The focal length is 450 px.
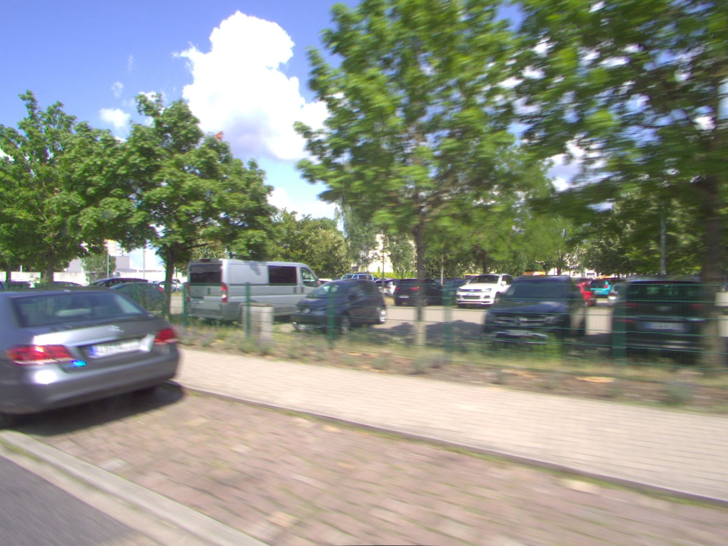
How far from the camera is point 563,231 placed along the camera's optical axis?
2288 centimetres

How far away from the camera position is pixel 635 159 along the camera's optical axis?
5.75m

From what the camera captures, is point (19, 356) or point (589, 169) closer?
point (19, 356)

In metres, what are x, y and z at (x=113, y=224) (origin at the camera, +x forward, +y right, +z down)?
(13.62, -7.42, -1.39)

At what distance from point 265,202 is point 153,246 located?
415cm

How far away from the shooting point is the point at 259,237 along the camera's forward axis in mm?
14307

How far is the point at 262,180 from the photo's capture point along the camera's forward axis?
16.3m

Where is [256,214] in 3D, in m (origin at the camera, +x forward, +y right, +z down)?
(16.05, -3.78, -1.98)

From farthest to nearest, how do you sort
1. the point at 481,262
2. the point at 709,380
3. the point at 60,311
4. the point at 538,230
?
the point at 481,262, the point at 538,230, the point at 709,380, the point at 60,311

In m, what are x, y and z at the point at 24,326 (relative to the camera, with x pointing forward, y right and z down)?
(4.72, -3.47, 0.52)

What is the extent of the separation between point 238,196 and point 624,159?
11.1 meters

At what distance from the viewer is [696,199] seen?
897 centimetres

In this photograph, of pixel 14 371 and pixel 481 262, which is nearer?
pixel 14 371

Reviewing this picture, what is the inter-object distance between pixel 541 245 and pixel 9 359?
69.8 feet

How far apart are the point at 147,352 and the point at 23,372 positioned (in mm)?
1134

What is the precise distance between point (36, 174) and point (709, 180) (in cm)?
2266

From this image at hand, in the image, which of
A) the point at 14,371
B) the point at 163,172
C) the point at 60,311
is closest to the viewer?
the point at 14,371

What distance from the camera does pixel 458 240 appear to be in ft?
75.7

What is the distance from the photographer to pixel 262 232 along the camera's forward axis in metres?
14.7

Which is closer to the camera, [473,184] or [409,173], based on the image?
[409,173]

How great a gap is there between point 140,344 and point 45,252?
1821cm

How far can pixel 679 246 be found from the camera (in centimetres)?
1968

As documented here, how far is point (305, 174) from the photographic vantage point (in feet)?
27.4
